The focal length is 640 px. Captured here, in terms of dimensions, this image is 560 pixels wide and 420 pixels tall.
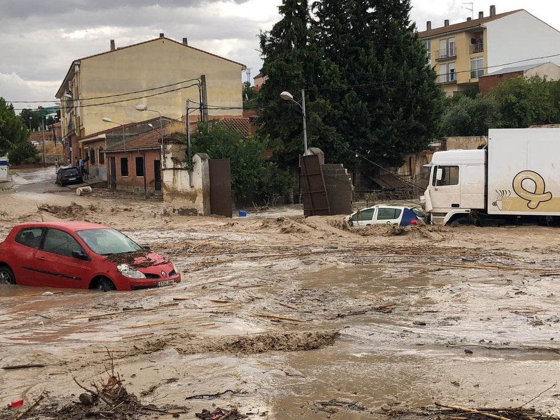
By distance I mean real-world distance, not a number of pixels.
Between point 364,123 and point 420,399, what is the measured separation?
32.4 m

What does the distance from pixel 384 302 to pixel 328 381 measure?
4355 millimetres

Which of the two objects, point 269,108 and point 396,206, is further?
point 269,108

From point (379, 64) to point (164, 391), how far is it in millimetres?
33280

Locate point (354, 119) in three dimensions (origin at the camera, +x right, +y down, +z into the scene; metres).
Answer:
(4.32, -5.27, 37.61)

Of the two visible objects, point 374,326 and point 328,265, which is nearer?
point 374,326

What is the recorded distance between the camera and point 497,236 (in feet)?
66.0

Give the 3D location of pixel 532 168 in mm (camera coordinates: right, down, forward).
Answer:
(8244, -1370, 21135)

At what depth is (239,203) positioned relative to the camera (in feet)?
114

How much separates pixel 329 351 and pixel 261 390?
1.61 metres

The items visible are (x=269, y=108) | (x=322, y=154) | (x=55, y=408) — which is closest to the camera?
(x=55, y=408)

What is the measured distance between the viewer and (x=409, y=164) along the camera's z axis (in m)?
44.0

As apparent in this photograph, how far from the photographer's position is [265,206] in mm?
34837

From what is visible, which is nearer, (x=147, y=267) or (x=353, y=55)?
(x=147, y=267)

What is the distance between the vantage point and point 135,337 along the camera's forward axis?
842 centimetres

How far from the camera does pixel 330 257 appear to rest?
1627 cm

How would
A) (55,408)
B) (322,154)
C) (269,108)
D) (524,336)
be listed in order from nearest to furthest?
(55,408)
(524,336)
(322,154)
(269,108)

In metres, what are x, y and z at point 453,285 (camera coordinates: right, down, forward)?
(3.25, 1.42, 12.09)

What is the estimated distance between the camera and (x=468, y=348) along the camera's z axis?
7.73 m

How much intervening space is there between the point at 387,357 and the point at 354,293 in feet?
13.8

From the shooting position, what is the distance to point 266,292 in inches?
466

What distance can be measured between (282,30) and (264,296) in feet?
92.3

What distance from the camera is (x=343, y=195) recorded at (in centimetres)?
2711
